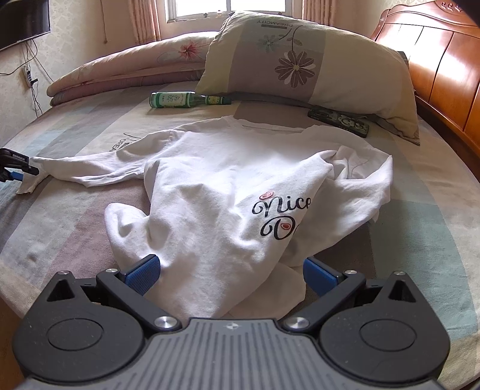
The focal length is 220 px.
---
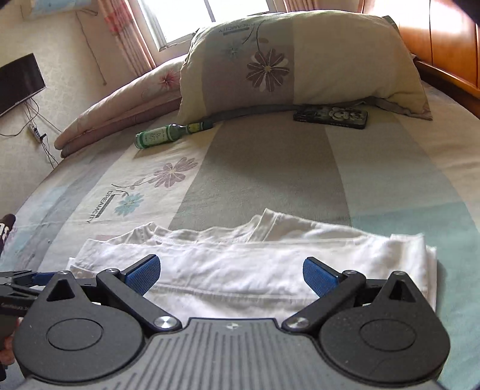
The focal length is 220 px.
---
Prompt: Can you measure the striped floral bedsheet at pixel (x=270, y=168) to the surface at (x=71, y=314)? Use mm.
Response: ~334 mm

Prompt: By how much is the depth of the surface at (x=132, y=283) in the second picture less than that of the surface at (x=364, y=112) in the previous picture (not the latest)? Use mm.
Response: 398 mm

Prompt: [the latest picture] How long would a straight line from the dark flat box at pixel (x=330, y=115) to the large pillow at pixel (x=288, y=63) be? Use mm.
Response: ~157 mm

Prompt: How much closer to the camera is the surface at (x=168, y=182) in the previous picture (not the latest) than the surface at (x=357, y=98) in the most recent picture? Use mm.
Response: 189 mm

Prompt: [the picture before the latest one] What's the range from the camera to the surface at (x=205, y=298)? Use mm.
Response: ~159 mm

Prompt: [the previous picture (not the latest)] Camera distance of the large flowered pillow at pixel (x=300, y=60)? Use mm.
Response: ~480 mm

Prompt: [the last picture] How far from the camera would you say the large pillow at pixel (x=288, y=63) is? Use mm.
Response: ~424 mm

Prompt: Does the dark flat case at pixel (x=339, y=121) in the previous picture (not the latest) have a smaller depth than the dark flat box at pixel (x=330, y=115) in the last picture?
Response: no

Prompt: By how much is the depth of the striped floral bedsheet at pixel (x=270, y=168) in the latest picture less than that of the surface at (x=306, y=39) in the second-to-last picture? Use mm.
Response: 114 mm

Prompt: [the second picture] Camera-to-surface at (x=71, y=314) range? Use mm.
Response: ~51 mm

